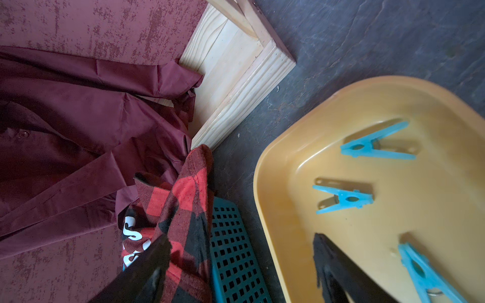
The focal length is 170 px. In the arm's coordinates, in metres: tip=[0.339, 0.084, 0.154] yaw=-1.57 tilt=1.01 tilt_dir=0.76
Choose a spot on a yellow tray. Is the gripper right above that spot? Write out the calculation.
Yellow tray: pixel (310, 157)
Going straight down, the gripper lands at: (334, 216)
Offset right in the image ≈ -0.021 m
Offset up in the image ≈ 0.062 m
Image right, in the arm's axes = (cos(yaw), sin(yaw)) = (cos(-1.57), sin(-1.57)) = (0.001, -1.000)
Image up, in the arm's axes = (-sin(yaw), cos(yaw)) = (1.000, 0.001)
Move = offset right · image right + offset up · image up = -0.021 · (0.001, -1.000) + 0.062 · (1.000, 0.001) = (0.062, 0.021) m
Goal = tip + move = (0.339, 0.084) + (0.062, 0.021) = (0.401, 0.105) m
Distance to move = √(0.062² + 0.021²) = 0.065 m
Lined up (within 0.02 m)? 0.065 ≥ 0.02, so no
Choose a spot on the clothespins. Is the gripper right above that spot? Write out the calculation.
Clothespins: pixel (344, 198)
Going straight down, the gripper lands at: (334, 216)
Offset right in the image ≈ 0.014 m
Offset up in the image ≈ 0.018 m
Image right, in the arm's axes = (cos(yaw), sin(yaw)) = (cos(-1.57), sin(-1.57)) = (0.001, -1.000)
Image up, in the arm's axes = (-sin(yaw), cos(yaw)) = (1.000, 0.001)
Move = offset right · image right + offset up · image up = 0.014 · (0.001, -1.000) + 0.018 · (1.000, 0.001) = (0.018, -0.014) m
Goal = tip + move = (0.339, 0.084) + (0.018, -0.014) = (0.357, 0.070) m
Distance to move = √(0.018² + (-0.014)²) = 0.023 m
Lined up (within 0.02 m)? 0.023 ≥ 0.02, so no
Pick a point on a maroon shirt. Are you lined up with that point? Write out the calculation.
Maroon shirt: pixel (78, 110)
Going straight down, the gripper lands at: (334, 216)
Offset right in the image ≈ -0.386 m
Offset up in the image ≈ 0.166 m
Image right, in the arm's axes = (cos(yaw), sin(yaw)) = (cos(-1.57), sin(-1.57)) = (0.001, -1.000)
Image up, in the arm's axes = (-sin(yaw), cos(yaw)) = (1.000, 0.001)
Move = offset right · image right + offset up · image up = -0.386 · (0.001, -1.000) + 0.166 · (1.000, 0.001) = (0.166, 0.386) m
Goal = tip + move = (0.339, 0.084) + (0.166, 0.386) = (0.505, 0.470) m
Distance to move = √(0.166² + 0.386²) = 0.420 m
Lined up (within 0.02 m)? 0.420 ≥ 0.02, so no
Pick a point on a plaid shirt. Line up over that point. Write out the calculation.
Plaid shirt: pixel (188, 188)
Going straight down, the gripper lands at: (334, 216)
Offset right in the image ≈ -0.108 m
Offset up in the image ≈ 0.026 m
Image right, in the arm's axes = (cos(yaw), sin(yaw)) = (cos(-1.57), sin(-1.57)) = (0.001, -1.000)
Image up, in the arm's axes = (-sin(yaw), cos(yaw)) = (1.000, 0.001)
Move = offset right · image right + offset up · image up = -0.108 · (0.001, -1.000) + 0.026 · (1.000, 0.001) = (0.026, 0.108) m
Goal = tip + move = (0.339, 0.084) + (0.026, 0.108) = (0.365, 0.192) m
Distance to move = √(0.026² + 0.108²) = 0.111 m
Already lined up (within 0.02 m)? 0.111 ≥ 0.02, so no
